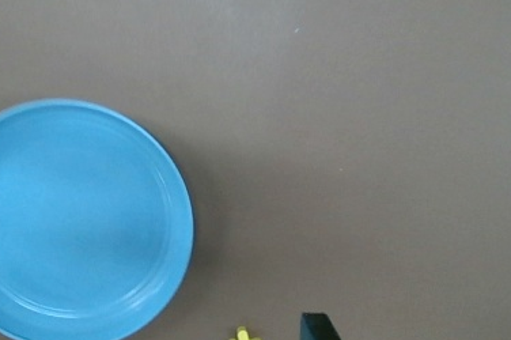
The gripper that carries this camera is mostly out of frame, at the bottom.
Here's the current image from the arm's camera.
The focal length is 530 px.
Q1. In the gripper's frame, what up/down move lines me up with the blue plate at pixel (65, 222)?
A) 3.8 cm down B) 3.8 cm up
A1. A

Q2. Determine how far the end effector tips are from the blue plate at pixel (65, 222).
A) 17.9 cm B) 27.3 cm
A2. B

